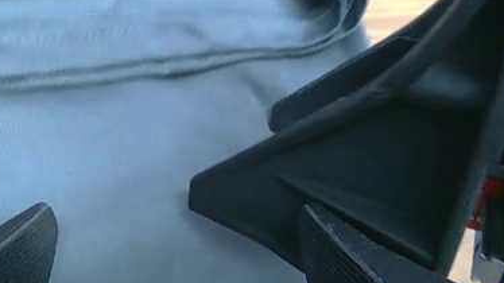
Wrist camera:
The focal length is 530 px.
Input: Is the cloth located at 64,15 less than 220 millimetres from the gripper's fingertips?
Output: yep
